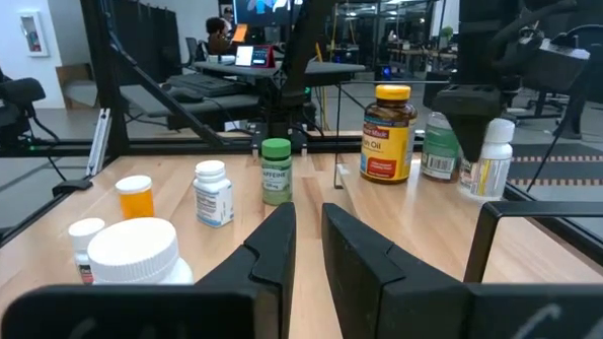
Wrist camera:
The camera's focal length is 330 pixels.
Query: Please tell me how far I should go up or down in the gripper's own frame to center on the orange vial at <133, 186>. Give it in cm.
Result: down by 13.1
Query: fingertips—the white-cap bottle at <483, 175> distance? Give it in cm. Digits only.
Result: 38.1
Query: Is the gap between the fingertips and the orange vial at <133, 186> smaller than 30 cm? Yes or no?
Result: no
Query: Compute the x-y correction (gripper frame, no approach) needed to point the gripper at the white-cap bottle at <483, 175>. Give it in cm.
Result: right by 24.1 / down by 10.6
